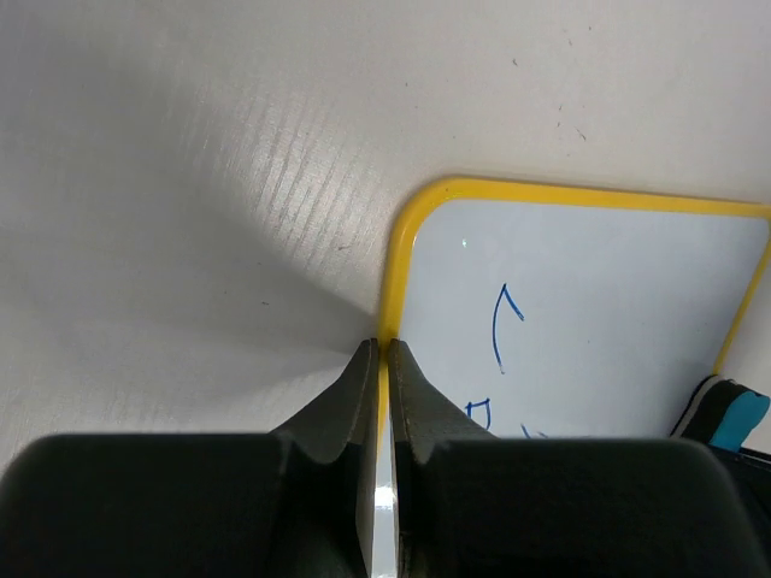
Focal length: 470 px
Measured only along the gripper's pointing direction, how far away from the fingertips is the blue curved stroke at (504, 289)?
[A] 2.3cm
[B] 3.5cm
A
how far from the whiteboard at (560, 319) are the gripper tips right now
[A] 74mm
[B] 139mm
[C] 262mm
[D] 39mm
A
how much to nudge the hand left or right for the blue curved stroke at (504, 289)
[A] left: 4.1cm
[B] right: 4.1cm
B
